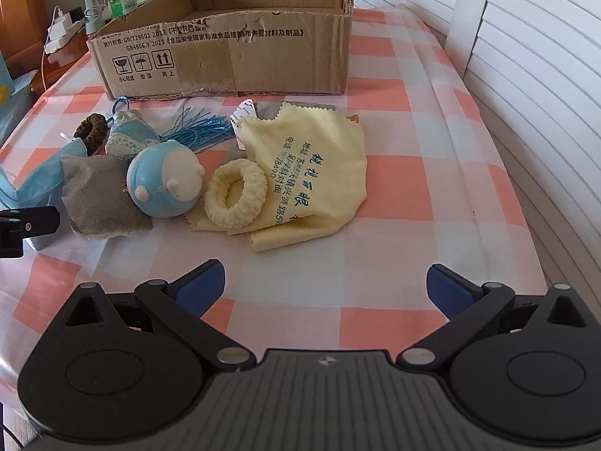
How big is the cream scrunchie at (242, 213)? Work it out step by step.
Physical size ≈ 4.3 cm
Edges: (219, 226), (253, 161)
Size in the image = sqrt((253 - 219)^2 + (226 - 161)^2) = 73 px
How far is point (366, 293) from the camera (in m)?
0.158
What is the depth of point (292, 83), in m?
0.264
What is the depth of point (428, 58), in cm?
34.0
